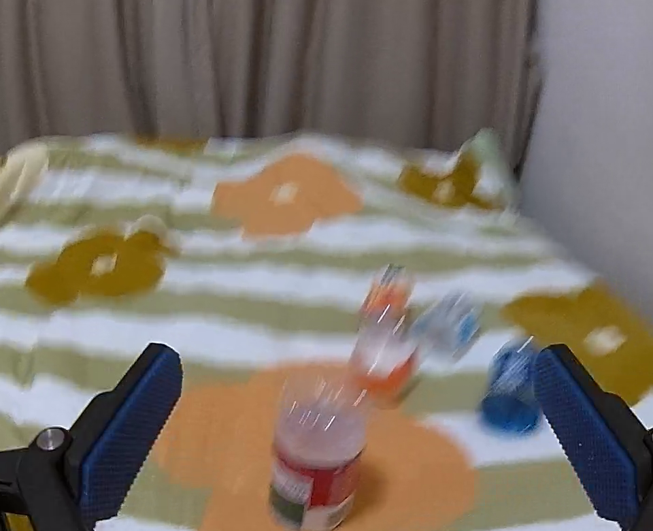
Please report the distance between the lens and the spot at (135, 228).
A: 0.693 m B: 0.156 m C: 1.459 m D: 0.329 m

A

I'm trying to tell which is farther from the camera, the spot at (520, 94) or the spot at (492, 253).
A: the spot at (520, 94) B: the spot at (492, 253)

A

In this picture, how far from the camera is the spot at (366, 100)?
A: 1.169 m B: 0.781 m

A

